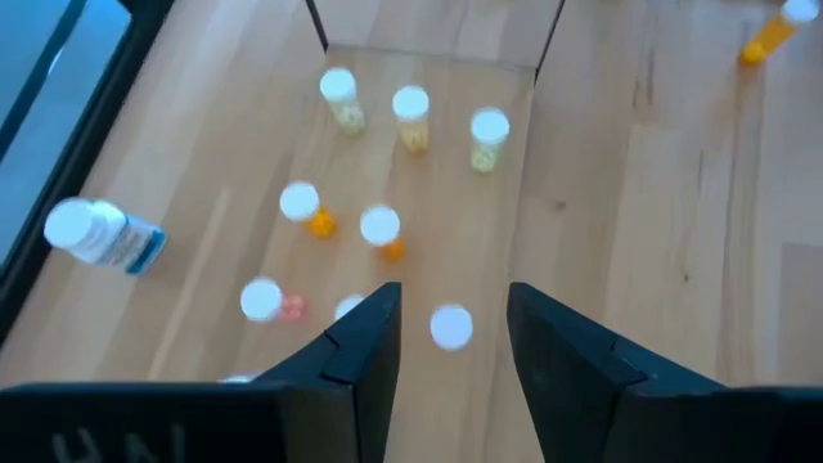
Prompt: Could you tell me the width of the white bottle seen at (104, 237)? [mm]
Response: 49

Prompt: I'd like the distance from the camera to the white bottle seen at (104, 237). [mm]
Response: 339

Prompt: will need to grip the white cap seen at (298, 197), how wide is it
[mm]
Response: 29

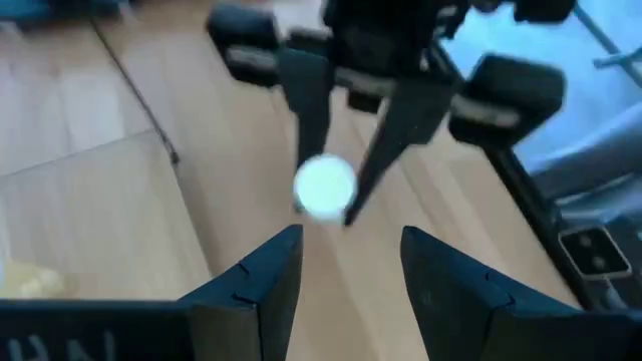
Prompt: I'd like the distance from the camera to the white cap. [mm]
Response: 145

